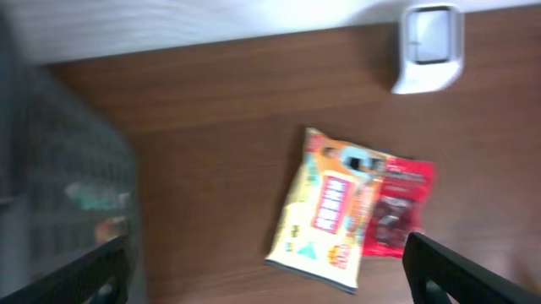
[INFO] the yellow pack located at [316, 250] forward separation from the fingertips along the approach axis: 0.233 meters.
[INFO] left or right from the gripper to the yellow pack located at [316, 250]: Right.
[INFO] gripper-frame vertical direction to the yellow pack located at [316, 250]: Down.
